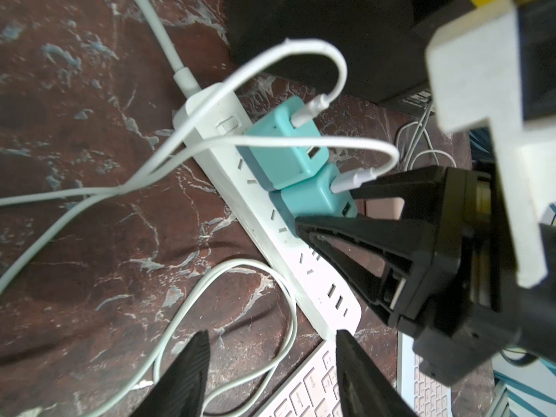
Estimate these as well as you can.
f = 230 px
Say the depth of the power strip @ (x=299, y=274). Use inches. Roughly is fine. 7
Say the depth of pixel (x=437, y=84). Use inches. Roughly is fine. 3
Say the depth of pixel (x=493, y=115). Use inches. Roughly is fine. 3
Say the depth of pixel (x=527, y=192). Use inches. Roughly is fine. 3
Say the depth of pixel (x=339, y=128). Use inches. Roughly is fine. 10
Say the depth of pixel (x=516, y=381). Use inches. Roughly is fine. 21
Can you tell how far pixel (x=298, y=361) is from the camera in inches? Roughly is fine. 8
